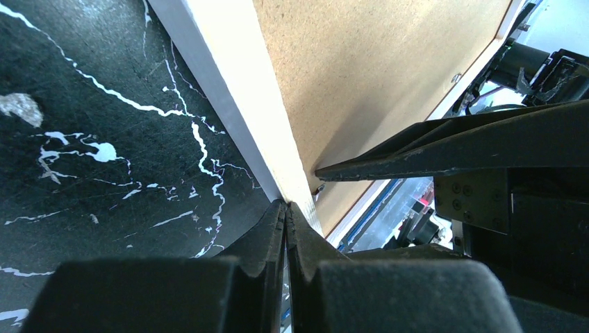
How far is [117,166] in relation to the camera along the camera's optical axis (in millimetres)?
88

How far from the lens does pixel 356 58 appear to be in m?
0.140

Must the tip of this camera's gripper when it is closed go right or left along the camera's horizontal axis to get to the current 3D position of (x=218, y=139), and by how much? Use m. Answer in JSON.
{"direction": "left", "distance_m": 0.025}

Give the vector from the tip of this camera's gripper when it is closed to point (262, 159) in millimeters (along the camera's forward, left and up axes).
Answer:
(-32, 8, 21)

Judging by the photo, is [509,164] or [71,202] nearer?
[71,202]

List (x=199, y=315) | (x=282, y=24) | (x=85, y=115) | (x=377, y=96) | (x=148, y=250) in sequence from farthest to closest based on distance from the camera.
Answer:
(x=377, y=96), (x=148, y=250), (x=282, y=24), (x=85, y=115), (x=199, y=315)

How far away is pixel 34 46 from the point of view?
6.0cm

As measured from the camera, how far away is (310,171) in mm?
171

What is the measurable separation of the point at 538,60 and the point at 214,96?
0.523 m

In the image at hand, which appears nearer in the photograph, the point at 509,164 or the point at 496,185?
the point at 509,164

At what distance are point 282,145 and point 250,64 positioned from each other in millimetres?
39

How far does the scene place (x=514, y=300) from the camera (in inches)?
4.87

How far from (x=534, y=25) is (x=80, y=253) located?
2.639ft

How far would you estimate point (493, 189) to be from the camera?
0.147 m

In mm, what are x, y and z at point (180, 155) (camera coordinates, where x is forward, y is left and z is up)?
(105, 38, 5)

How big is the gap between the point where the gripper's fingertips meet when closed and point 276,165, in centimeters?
3.2

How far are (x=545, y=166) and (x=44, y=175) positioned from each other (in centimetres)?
16.1

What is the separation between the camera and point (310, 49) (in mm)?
112

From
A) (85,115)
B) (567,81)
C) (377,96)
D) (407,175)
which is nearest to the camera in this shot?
(85,115)

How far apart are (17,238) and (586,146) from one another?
176 mm

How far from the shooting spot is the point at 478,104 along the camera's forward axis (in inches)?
21.25

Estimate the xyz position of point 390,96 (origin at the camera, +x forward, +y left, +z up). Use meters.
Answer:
(0.199, -0.067, 0.049)

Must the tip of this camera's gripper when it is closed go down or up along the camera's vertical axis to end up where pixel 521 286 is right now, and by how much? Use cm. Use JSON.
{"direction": "down", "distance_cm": 3.3}

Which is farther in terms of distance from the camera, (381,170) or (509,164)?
(381,170)

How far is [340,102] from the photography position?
15.3 cm

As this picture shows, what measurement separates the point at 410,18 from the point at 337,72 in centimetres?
6.1

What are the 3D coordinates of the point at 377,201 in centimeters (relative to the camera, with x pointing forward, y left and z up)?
(41.2, -12.2, -4.4)
